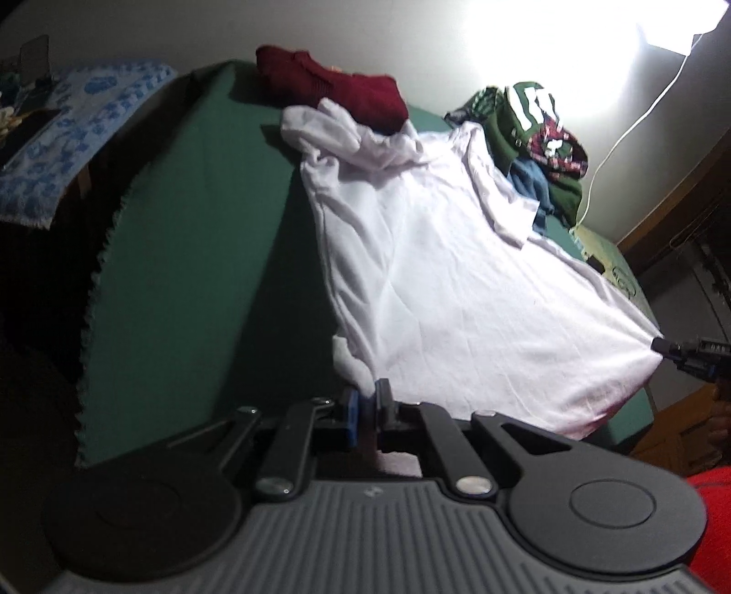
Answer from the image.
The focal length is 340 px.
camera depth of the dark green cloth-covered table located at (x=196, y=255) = 26.9 centimeters
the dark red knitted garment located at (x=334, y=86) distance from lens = 47.8 centimeters
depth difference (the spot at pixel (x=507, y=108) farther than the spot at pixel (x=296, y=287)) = 33.8 centimeters
